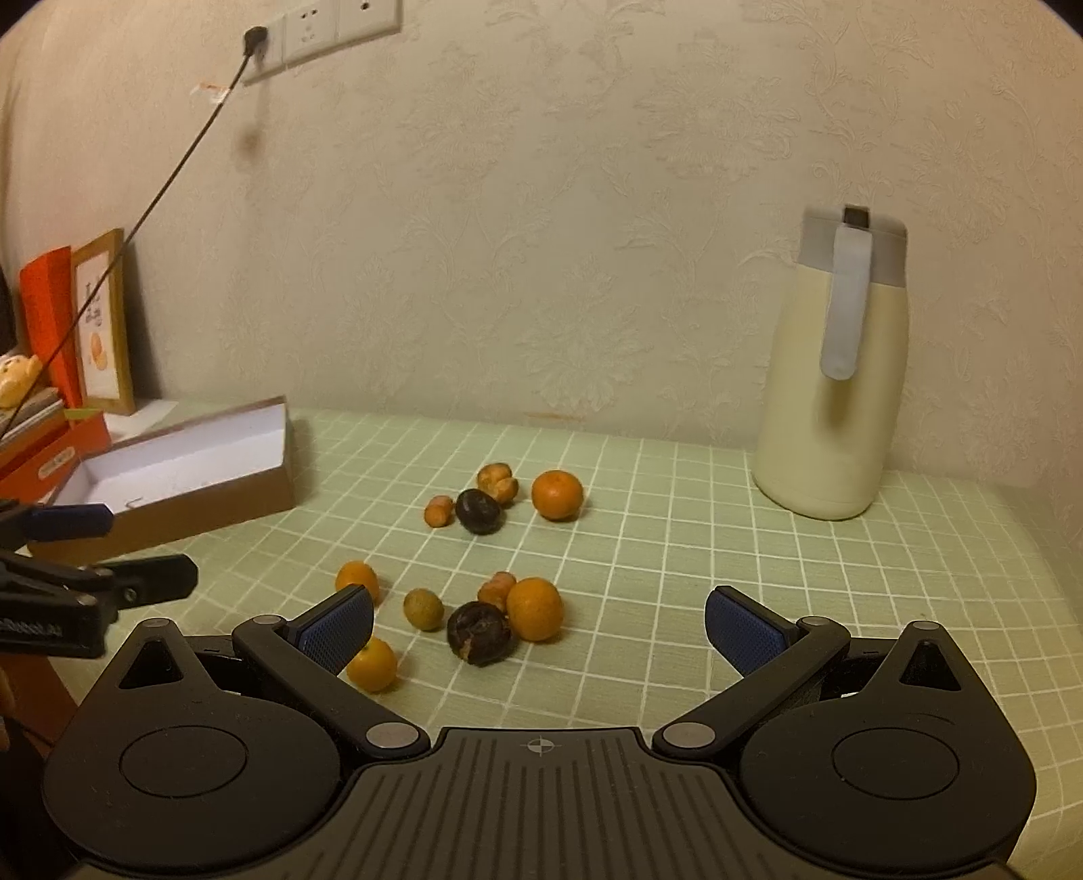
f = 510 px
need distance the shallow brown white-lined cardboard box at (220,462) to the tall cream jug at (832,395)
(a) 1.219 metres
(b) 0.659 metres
(b)
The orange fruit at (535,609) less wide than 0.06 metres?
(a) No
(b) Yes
(b)
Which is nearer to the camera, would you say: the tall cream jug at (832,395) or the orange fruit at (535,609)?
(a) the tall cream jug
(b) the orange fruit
(b)
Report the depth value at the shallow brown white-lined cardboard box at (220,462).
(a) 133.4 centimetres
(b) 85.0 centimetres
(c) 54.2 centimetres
(c)
